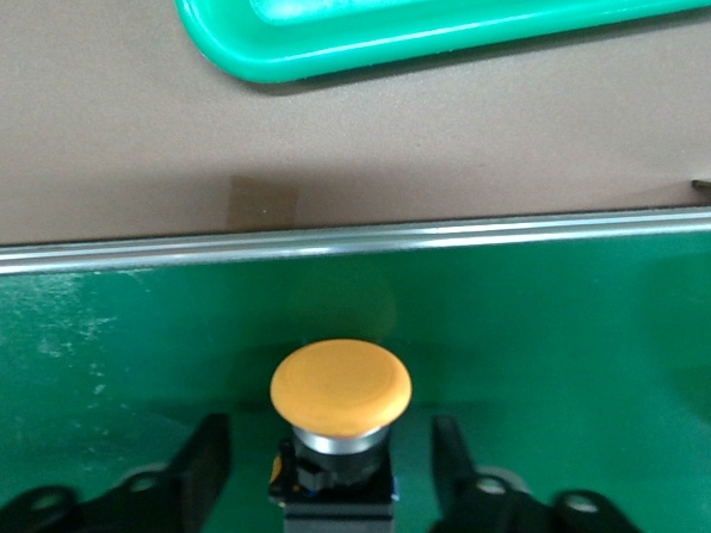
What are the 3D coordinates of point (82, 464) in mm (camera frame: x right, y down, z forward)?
(-90, 65, 152)

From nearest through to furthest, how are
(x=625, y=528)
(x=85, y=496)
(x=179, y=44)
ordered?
1. (x=625, y=528)
2. (x=85, y=496)
3. (x=179, y=44)

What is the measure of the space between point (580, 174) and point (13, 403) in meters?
0.228

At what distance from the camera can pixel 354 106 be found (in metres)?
0.190

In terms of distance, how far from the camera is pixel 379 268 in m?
0.135

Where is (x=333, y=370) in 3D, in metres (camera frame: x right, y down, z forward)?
(-0.006, 0.029, 0.128)

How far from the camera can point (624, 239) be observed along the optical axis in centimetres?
13.4

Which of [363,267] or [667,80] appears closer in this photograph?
[363,267]

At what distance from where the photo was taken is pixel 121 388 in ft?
0.475

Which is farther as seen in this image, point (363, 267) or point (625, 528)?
point (363, 267)

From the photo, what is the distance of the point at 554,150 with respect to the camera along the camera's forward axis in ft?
0.641

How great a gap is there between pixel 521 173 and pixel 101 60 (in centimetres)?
17.8

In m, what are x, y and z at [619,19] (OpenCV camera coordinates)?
(0.094, -0.088, 0.161)

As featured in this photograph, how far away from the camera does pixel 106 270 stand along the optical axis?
134 millimetres

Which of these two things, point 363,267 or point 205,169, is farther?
point 205,169

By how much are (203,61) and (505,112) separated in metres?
0.124

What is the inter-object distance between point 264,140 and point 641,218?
142 millimetres

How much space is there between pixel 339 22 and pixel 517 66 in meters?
0.073

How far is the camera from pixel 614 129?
0.633ft

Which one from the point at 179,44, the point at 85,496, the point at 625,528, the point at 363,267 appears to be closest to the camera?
the point at 625,528

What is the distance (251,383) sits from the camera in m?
0.145

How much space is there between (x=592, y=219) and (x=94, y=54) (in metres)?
0.195

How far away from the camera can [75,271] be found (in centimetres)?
13.4
